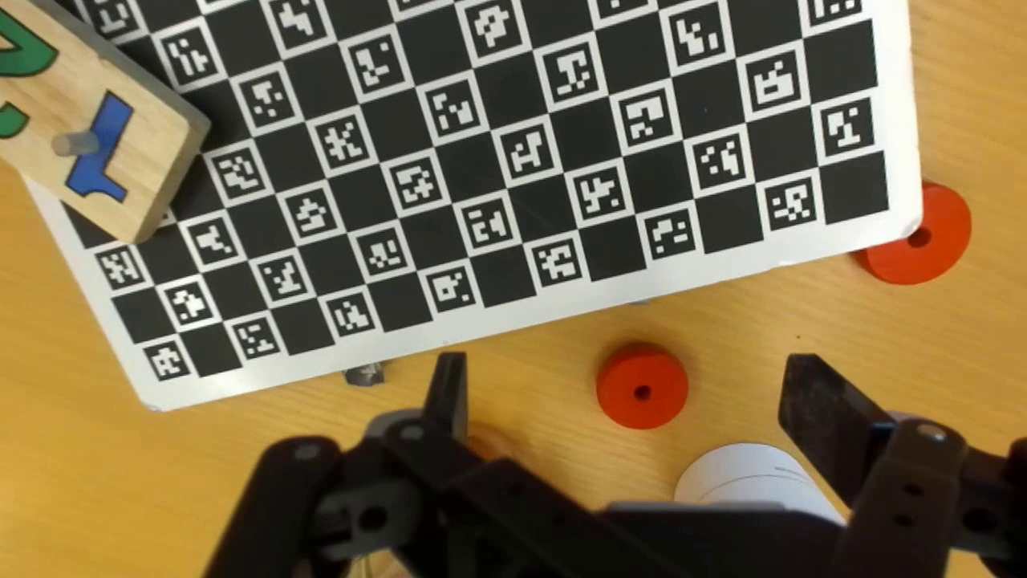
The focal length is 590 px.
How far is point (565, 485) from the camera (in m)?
0.273
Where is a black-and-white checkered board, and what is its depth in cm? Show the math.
Pixel: (490, 167)
Endpoints: (39, 204), (919, 204)
Apparent span = 919 - 39 = 880 px
True span ≈ 30.8 cm
Distance from the camera = focal length · true span / apparent span = 590 · 30.8 / 880 = 20.6 cm
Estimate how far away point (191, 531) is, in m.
0.296
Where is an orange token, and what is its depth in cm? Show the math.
Pixel: (643, 378)
Endpoints: (605, 362), (679, 412)
Apparent span = √((679 - 605)² + (412 - 362)²) = 89 px
True span ≈ 3.7 cm
Distance from the camera = focal length · true span / apparent span = 590 · 3.7 / 89 = 24.5 cm
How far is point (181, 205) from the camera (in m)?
0.213
